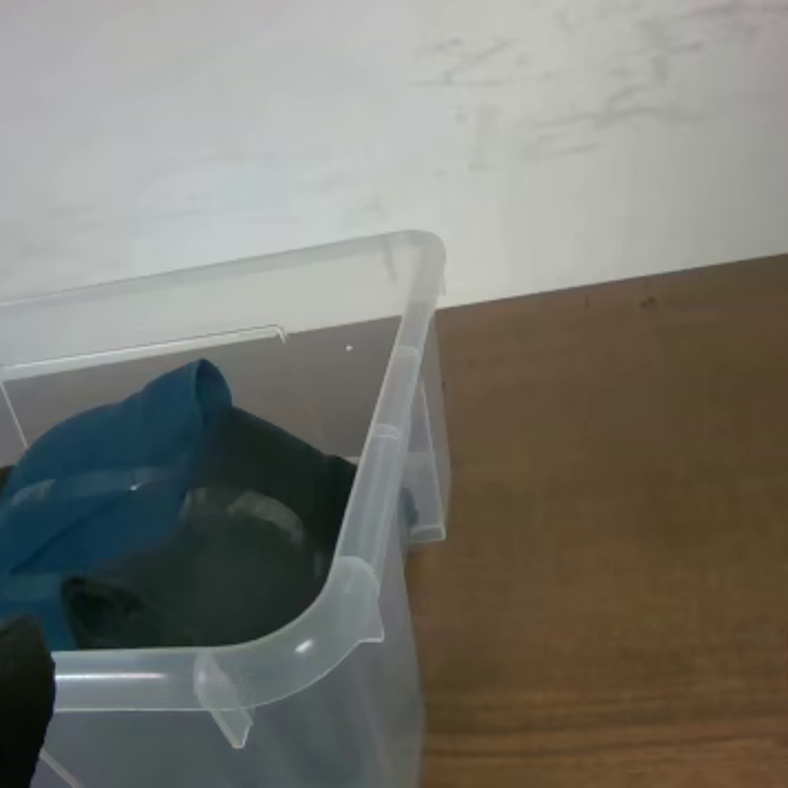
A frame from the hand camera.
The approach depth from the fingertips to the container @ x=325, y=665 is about 1.7 inches.
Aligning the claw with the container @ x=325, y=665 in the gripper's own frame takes 0.6 inches to the left and 1.8 inches down.
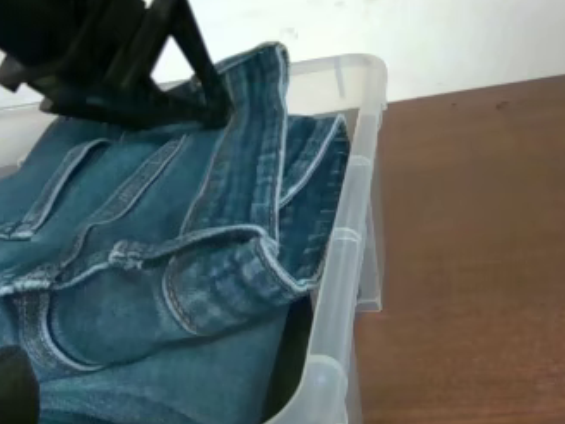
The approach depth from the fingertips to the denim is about 4.3 inches.
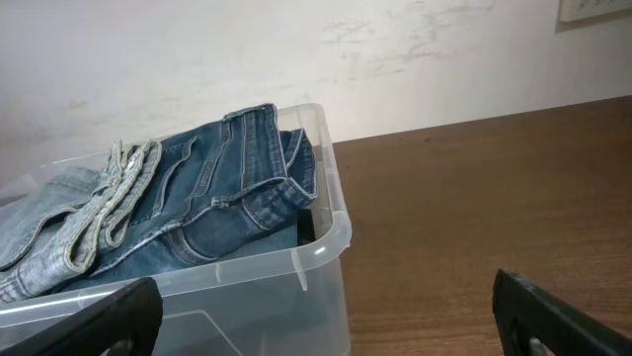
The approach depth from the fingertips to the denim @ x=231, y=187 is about 6.5 inches.
